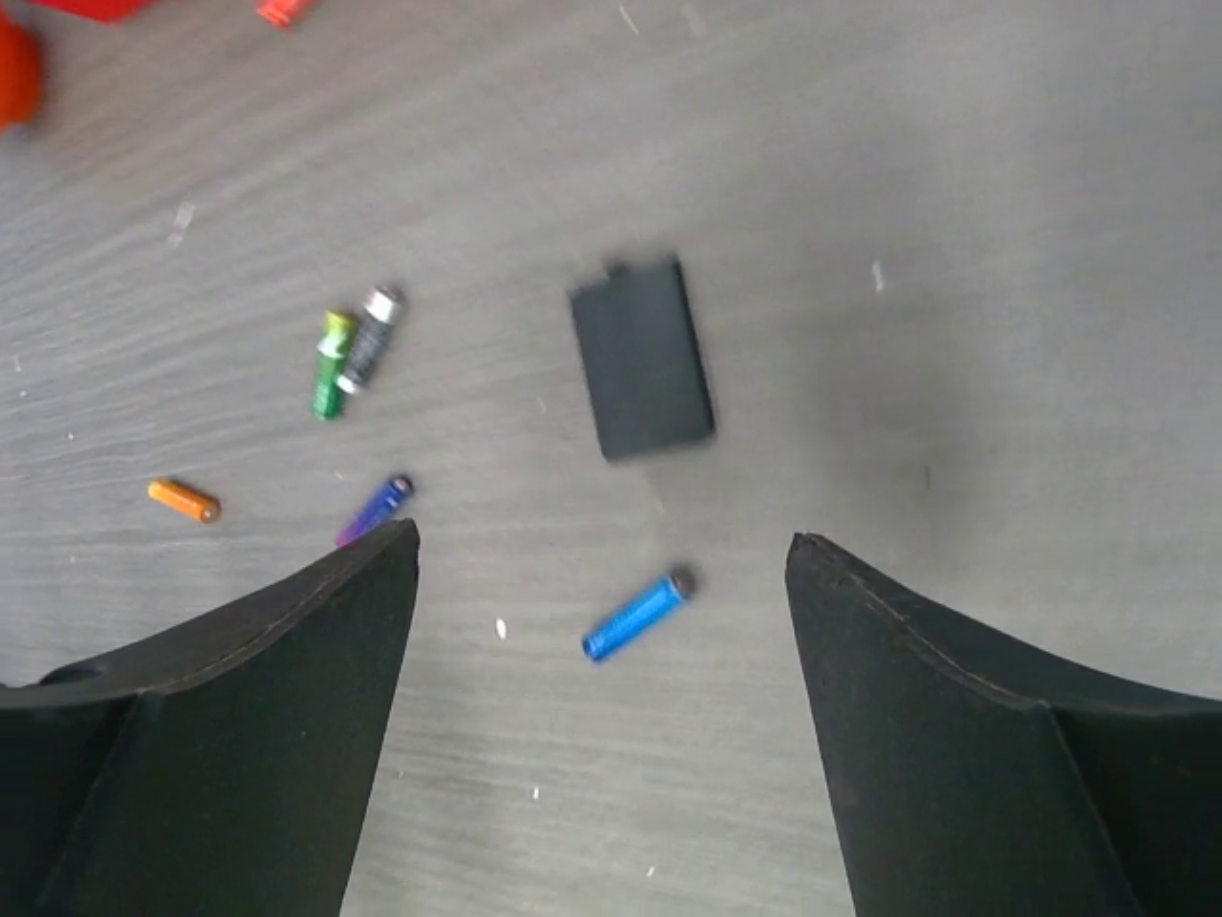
the purple-and-blue battery at [392, 495] or the black cover at [634, 325] farther away ... the purple-and-blue battery
the blue battery at [673, 591] camera depth ... 23 centimetres
the black cover at [634, 325] maximum length ... 6 centimetres
